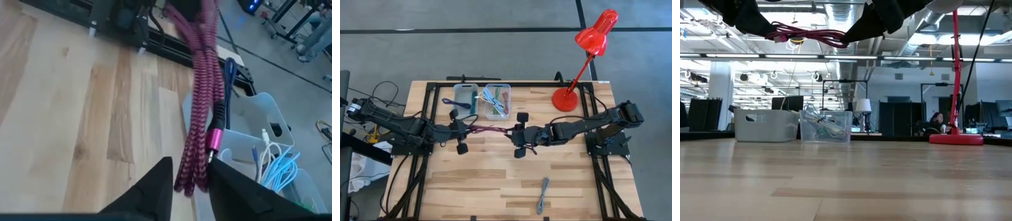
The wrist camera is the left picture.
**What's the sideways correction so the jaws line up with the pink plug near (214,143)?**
0.4 in right

